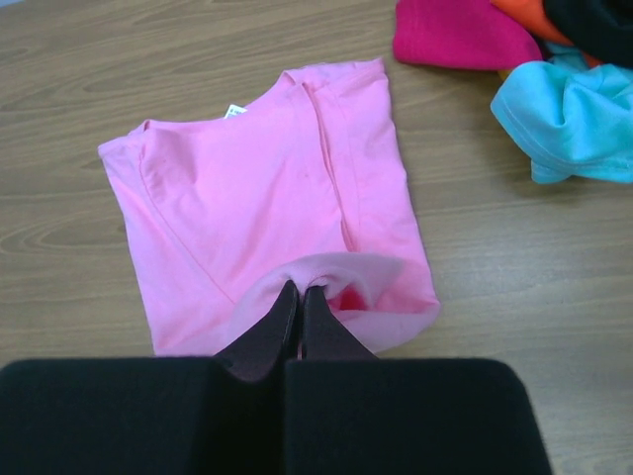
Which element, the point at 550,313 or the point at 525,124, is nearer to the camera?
the point at 525,124

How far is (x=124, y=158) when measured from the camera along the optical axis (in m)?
0.359

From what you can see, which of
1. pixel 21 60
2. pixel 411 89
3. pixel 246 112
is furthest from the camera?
pixel 21 60

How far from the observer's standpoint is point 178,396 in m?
0.032

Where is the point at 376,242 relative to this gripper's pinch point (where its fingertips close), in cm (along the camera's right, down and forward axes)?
(5.3, -1.7, 17.2)

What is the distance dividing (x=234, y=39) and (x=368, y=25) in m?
0.138

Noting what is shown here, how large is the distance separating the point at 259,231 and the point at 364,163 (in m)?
0.111

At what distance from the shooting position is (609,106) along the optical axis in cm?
22.7

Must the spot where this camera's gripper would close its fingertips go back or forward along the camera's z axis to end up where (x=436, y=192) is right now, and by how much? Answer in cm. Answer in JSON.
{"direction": "forward", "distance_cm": 17.5}

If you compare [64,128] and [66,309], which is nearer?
[66,309]

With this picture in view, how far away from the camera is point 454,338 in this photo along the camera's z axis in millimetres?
302

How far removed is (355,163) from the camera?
34.1 cm

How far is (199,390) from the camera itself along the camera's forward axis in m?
0.036

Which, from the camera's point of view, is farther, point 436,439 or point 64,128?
point 64,128

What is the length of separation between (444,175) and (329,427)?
32.0cm

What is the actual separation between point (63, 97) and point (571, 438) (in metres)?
0.585

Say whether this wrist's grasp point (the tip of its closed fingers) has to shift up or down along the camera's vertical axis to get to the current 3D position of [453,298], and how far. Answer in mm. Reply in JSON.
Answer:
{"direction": "down", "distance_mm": 27}

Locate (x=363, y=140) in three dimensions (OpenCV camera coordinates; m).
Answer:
(0.039, -0.088, 0.342)

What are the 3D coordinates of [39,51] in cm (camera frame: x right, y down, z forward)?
(-33.6, -22.5, 46.0)

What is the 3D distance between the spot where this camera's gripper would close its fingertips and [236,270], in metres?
0.215

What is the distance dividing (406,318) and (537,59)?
0.201 metres

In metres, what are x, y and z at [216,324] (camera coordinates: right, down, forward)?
(-0.092, 0.075, 0.344)

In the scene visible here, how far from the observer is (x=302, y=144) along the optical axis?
0.356 m

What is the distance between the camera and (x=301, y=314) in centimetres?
11.6

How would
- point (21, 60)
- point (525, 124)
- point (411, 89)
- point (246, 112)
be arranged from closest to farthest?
point (525, 124) < point (411, 89) < point (246, 112) < point (21, 60)

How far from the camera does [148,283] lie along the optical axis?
37.0 cm
